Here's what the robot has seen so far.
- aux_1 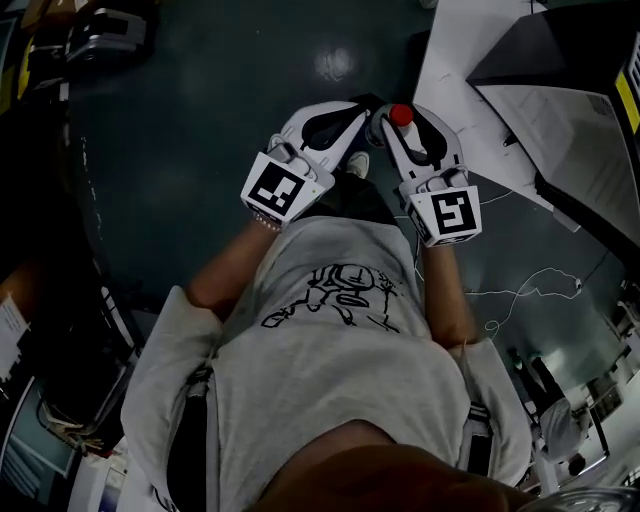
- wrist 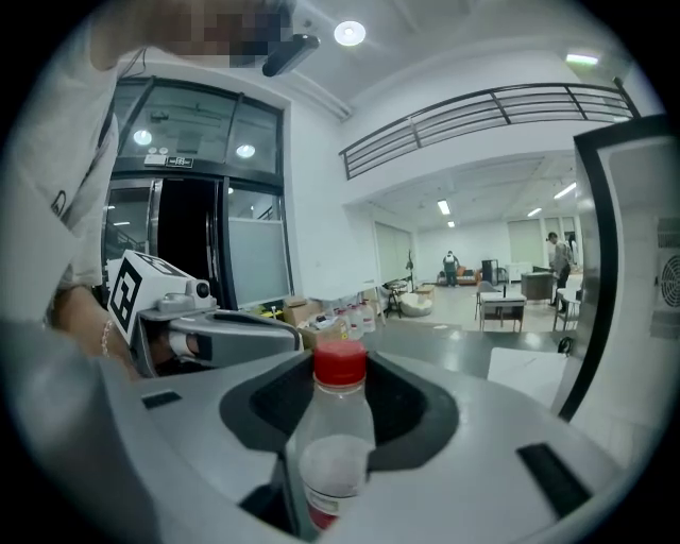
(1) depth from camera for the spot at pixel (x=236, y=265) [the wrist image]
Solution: 1.95 metres
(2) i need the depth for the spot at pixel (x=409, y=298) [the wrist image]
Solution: 4.15 metres
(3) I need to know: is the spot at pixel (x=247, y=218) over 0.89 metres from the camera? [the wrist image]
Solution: yes
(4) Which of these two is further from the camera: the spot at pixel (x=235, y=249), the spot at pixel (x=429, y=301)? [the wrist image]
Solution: the spot at pixel (x=429, y=301)
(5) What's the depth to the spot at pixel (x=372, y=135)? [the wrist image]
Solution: 2.61 metres
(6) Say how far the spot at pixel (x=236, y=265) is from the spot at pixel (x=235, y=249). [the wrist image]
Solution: 0.22 metres
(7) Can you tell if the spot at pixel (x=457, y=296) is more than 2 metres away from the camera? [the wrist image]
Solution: yes
